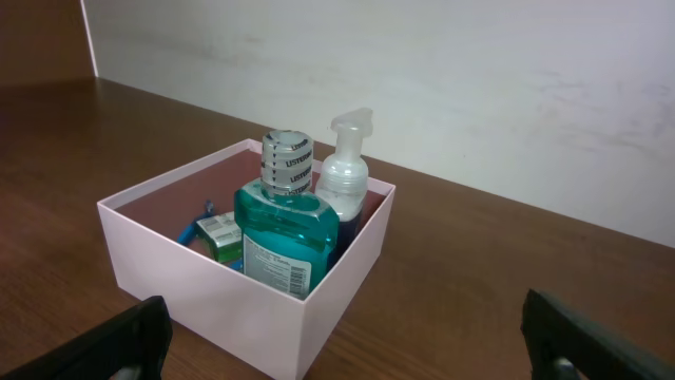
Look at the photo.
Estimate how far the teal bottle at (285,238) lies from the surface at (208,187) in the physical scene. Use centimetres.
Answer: ~18.8 cm
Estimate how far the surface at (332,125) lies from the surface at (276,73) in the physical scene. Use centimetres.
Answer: ~44.6 cm
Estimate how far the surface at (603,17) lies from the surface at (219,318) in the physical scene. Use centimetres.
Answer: ~57.0 cm
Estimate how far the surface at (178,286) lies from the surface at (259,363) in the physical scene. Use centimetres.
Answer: ~8.5 cm
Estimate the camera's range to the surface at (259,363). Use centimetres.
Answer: ~25.8 cm
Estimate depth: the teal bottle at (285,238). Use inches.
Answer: ~8.9 in
